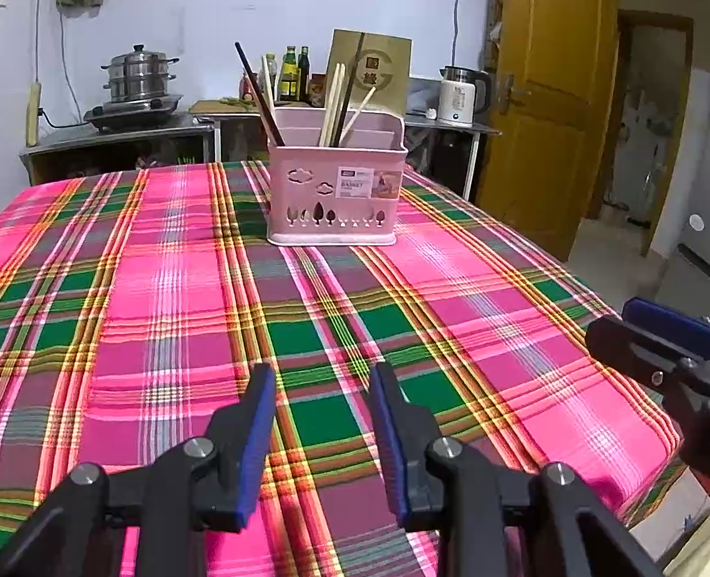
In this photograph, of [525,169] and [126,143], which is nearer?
[126,143]

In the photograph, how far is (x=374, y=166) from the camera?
38.3 cm

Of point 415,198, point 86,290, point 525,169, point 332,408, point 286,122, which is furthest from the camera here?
point 525,169

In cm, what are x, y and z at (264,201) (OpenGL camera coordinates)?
(-12.6, 12.3, -51.9)

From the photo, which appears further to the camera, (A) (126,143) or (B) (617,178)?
(B) (617,178)

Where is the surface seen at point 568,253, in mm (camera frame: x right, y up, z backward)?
(1324, 203, -2109)

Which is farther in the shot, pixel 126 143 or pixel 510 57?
pixel 510 57

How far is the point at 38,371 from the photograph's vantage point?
20.6 centimetres

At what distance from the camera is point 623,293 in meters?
1.895

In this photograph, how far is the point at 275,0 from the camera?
4.223 ft

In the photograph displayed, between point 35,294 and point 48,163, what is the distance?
1.207 meters

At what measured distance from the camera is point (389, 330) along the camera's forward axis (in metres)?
0.304

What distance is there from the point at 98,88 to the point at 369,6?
1.277 meters

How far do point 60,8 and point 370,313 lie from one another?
1.833 meters

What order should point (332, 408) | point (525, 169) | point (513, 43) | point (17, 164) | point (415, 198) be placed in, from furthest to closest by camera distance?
point (525, 169), point (513, 43), point (17, 164), point (415, 198), point (332, 408)

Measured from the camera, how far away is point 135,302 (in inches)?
11.55

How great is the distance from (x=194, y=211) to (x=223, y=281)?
18.5 centimetres

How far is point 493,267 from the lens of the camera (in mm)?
413

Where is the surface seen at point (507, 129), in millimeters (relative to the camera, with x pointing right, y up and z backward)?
(686, 689, -1496)

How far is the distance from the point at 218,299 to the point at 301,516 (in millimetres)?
200

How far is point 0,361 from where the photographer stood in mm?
200

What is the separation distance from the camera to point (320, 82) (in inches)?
58.73

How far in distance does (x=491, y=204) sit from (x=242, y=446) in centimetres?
178.2
